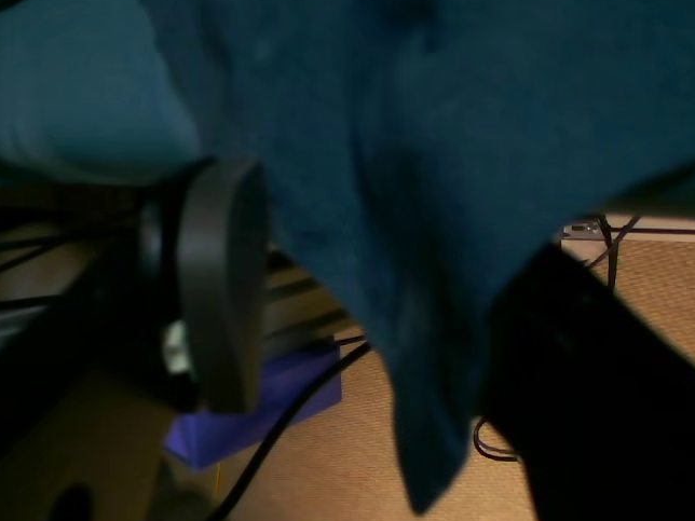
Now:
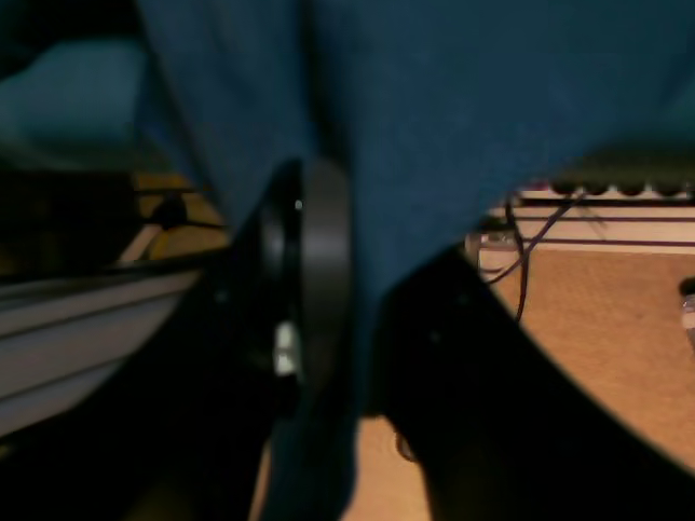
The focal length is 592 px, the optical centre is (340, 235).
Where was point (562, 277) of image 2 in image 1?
[656, 270]
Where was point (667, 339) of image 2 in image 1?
out of view
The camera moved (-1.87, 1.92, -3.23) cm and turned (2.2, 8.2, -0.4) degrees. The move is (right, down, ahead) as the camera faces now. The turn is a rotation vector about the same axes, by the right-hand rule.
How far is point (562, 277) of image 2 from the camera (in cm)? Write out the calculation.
Same point in image 1: (656, 270)
Lens distortion: small
Without the rotation = (656, 270) rotated by (-2.2, -8.2, 0.4) degrees = (555, 292)
Shift in y = 292 − 277 = 15 px
Pixels from centre = 292 − 235 = 57 px
Depth = (focal length × move down − pixels from centre × move ahead) ÷ shift = (592 × 1.92 − 57 × (-3.23)) ÷ 15 = (1136.64 − (-184.11)) ÷ 15 = 1320.75 ÷ 15 = 88.0 cm
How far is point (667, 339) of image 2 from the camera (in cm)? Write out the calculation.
Same point in image 1: out of view, so can't triangulate
Depth ≈ 80.8 cm
